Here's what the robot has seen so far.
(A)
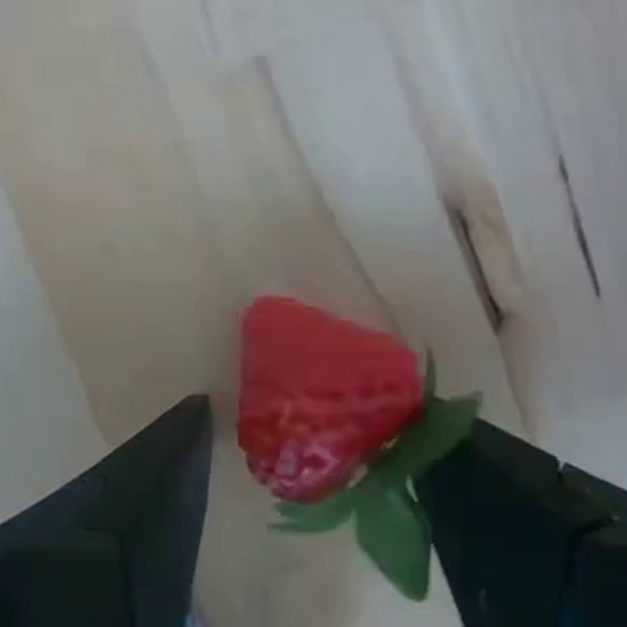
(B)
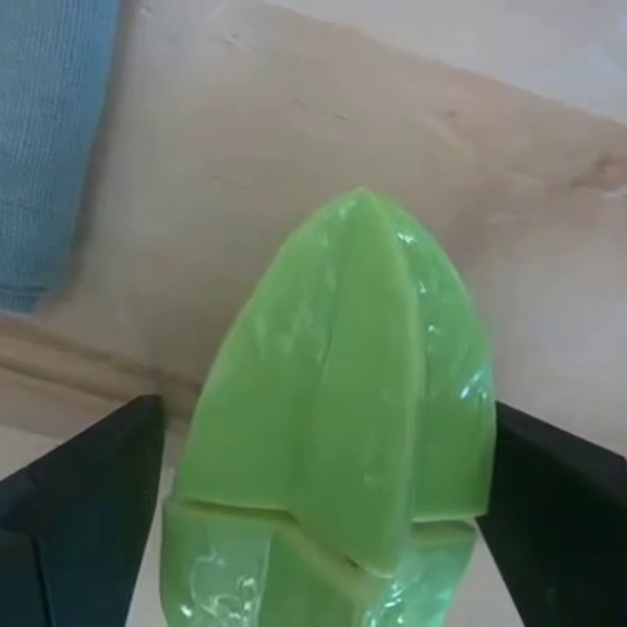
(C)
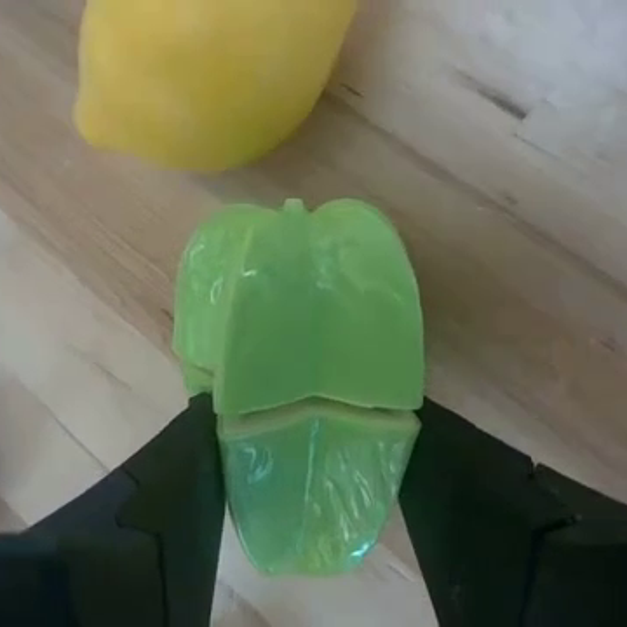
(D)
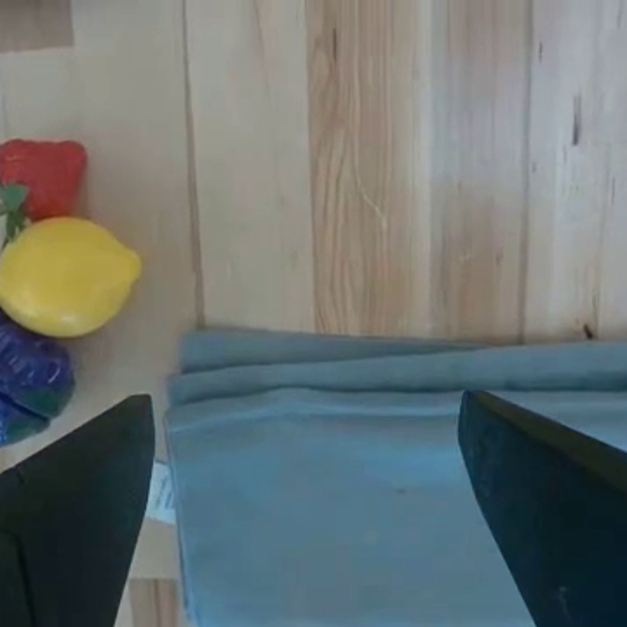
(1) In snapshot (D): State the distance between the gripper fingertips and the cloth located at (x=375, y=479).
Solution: Distance is 12.3 centimeters.
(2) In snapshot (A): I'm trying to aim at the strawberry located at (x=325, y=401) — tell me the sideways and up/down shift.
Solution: Shift 0.1 centimeters to the right and 1.1 centimeters up.
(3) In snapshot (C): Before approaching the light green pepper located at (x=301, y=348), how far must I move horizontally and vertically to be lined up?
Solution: I'd say 0.3 centimeters to the left and 2.0 centimeters up.
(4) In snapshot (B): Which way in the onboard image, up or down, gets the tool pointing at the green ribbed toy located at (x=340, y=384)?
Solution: Head up to aim at the green ribbed toy located at (x=340, y=384).
